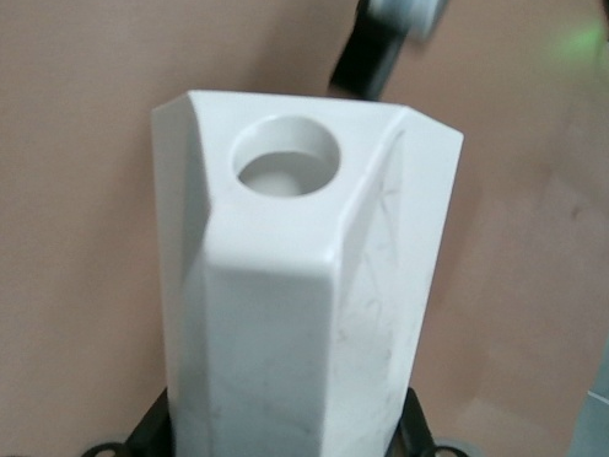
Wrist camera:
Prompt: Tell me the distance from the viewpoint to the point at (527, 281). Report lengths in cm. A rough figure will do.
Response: 67 cm

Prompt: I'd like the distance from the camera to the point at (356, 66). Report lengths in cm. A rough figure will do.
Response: 34 cm

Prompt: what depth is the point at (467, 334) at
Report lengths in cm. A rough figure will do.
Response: 62 cm

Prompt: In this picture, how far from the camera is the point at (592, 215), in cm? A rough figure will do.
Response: 73 cm

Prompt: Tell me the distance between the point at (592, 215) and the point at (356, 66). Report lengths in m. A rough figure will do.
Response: 0.58 m

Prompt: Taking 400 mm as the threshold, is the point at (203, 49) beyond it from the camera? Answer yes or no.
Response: yes

